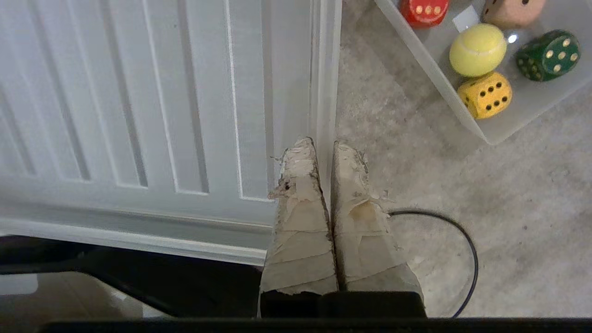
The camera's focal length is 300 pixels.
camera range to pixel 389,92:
17in.
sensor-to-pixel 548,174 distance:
18in.
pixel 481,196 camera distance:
19in.
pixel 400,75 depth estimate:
17in.
